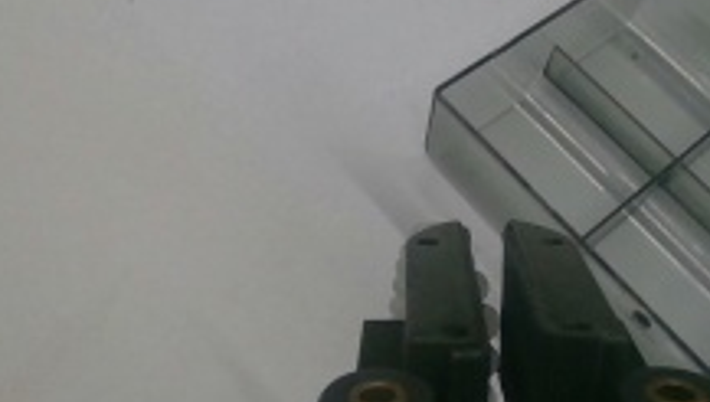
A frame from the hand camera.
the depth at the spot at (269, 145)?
256mm or so.
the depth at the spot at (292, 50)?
277mm or so.
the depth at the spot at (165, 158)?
252mm or so.
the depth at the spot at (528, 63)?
248mm or so.
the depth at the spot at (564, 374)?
72mm or so.
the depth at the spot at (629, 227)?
245mm or so.
